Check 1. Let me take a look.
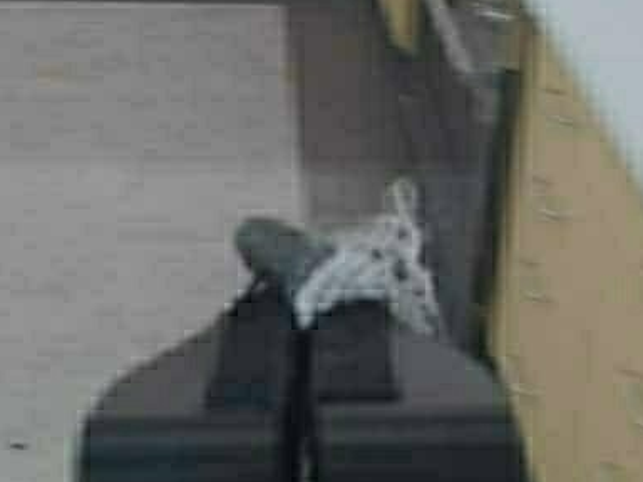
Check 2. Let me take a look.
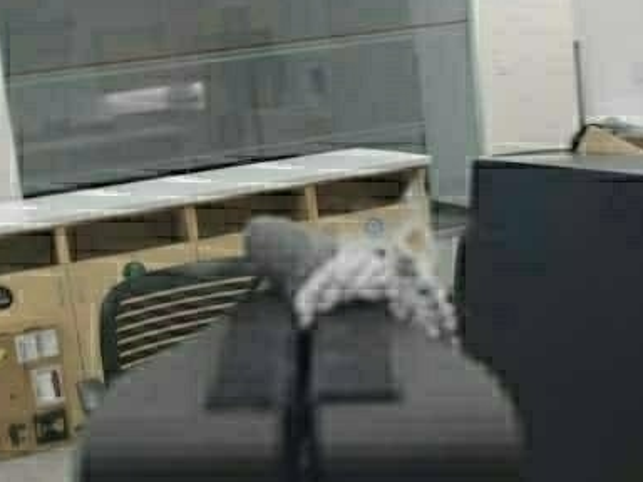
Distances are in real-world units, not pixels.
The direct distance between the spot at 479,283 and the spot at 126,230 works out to 3.2 metres.
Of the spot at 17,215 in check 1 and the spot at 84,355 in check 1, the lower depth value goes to the spot at 84,355 in check 1.
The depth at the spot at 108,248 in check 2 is 3.6 metres.
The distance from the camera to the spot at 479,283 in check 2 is 0.5 metres.
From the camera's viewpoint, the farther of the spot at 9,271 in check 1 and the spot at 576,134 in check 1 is the spot at 9,271 in check 1.
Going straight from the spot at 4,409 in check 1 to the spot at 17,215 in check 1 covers 0.6 metres.
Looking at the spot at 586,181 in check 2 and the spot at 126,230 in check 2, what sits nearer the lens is the spot at 586,181 in check 2.
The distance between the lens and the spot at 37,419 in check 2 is 3.5 metres.
